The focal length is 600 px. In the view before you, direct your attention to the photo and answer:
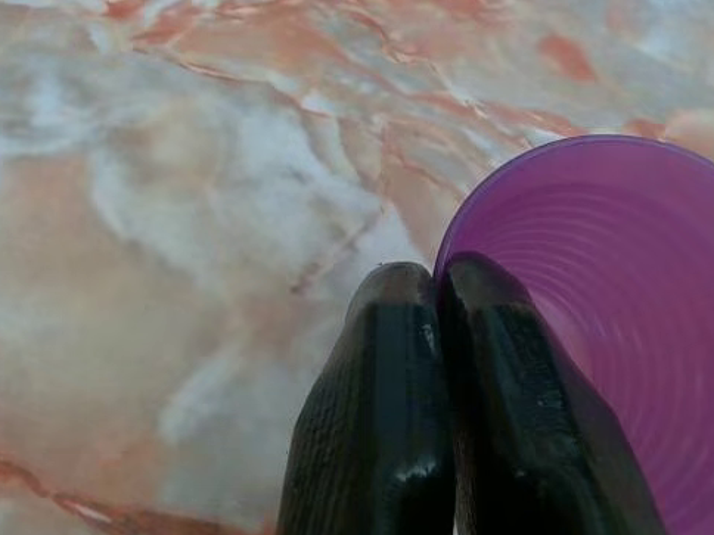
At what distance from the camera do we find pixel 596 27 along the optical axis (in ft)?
0.866

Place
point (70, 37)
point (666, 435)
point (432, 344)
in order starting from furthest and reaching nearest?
point (70, 37)
point (666, 435)
point (432, 344)

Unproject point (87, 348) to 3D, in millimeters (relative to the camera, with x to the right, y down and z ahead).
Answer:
(-74, 22, 171)

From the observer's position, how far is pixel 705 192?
0.382 feet

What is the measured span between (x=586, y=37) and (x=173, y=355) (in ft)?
0.715

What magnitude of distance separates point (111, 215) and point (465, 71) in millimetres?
144

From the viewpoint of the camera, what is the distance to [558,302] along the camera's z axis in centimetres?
15.6

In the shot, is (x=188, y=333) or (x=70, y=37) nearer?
(x=188, y=333)

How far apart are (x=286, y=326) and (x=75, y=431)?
6.1cm

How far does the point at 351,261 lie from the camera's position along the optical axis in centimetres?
19.5

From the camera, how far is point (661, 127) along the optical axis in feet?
0.796

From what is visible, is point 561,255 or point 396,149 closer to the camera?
point 561,255

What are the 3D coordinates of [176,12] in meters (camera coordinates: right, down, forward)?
(-0.069, -0.097, 0.229)

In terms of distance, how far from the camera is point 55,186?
19.1 centimetres

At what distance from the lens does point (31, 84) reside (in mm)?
205

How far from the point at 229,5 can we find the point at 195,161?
0.075 meters

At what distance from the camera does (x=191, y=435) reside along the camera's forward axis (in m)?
0.165

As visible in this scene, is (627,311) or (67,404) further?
(67,404)

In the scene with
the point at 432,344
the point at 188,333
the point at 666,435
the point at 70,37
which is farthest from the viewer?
the point at 70,37

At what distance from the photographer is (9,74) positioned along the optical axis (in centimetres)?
20.5

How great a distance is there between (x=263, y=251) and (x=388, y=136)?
0.065m

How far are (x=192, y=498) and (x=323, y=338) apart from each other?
0.181ft

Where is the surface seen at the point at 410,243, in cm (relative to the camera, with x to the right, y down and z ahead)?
(1.8, -0.8, 20.1)
